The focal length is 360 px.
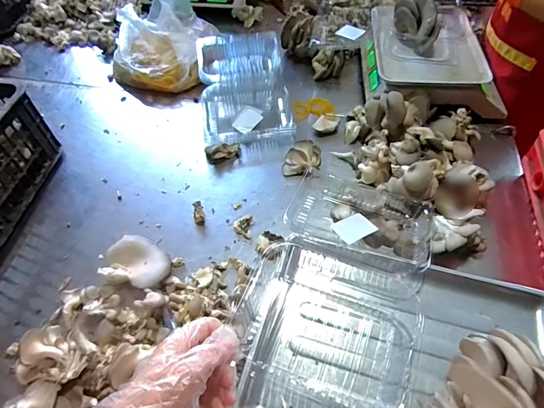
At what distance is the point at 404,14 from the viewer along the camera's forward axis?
0.755 m

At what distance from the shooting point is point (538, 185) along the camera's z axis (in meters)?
0.617

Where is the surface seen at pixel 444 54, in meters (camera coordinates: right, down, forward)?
(0.362, -0.313, 0.757)

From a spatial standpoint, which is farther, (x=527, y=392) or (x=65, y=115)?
(x=65, y=115)

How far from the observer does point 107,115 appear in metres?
0.825

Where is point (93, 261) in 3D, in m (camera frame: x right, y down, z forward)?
(-0.310, 0.100, 0.625)

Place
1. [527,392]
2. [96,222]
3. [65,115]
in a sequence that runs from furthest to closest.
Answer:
[65,115] → [96,222] → [527,392]

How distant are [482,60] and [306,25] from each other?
1.261 ft

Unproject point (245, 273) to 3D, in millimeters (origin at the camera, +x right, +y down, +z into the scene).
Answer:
(-43, 113, 587)

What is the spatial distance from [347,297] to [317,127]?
424 millimetres

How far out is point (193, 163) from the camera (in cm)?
73.4

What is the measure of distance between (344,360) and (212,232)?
12.73 inches

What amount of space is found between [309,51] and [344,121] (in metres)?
0.236

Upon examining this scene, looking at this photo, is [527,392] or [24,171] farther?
[24,171]

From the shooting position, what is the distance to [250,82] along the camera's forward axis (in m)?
0.826

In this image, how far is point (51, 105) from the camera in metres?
0.845

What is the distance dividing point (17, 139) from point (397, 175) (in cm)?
68.9

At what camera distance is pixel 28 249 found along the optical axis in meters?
0.655

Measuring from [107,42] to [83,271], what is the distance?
0.633 metres

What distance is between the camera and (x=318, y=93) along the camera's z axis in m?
0.909

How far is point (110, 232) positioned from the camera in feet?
2.148

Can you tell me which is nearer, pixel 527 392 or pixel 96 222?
pixel 527 392

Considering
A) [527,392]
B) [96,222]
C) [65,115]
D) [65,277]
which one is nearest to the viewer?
[527,392]
